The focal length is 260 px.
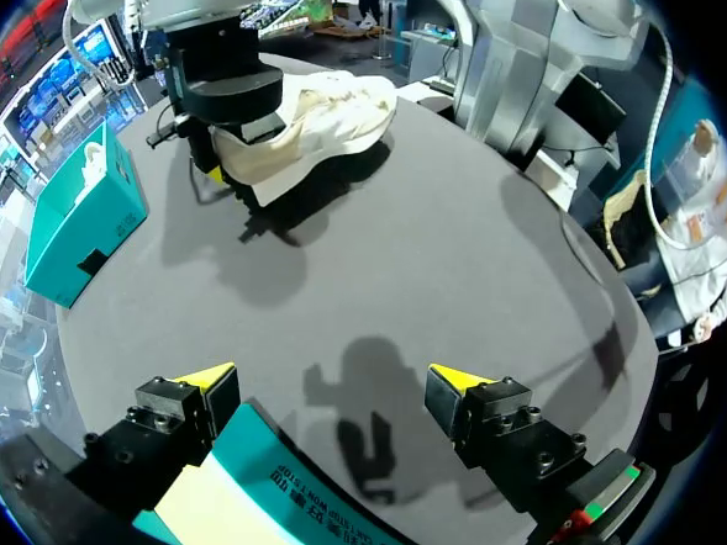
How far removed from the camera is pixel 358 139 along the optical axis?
0.328m

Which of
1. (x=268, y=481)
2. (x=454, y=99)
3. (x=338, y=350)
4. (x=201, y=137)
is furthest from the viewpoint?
(x=454, y=99)

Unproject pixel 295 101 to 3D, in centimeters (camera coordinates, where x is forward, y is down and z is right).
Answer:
(25.2, -20.2, -7.6)

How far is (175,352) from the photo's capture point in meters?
0.281

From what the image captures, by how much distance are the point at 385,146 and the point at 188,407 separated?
18.78 inches

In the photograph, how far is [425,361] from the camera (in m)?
0.296

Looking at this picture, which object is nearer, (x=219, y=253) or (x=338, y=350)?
(x=338, y=350)

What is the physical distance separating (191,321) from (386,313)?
0.266m

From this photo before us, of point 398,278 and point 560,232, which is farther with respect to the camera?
point 560,232

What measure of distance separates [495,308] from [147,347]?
0.507 m

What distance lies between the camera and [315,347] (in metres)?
0.299

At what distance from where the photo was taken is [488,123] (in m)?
0.655

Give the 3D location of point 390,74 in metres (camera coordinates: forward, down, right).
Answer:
(1.869, -1.799, 0.283)

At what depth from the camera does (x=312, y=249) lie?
35.0cm

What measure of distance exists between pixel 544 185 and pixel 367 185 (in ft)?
2.430

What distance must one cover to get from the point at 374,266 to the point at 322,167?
201 millimetres

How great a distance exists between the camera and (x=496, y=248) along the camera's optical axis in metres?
0.361

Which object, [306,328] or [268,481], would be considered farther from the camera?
[306,328]

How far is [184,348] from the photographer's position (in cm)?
28.4

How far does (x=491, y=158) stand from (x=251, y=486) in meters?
0.601

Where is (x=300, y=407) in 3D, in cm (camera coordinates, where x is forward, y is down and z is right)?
(26.9, 15.8, -7.1)

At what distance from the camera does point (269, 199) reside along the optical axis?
0.306 meters

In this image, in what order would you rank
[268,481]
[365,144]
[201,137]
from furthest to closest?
[365,144] > [201,137] > [268,481]
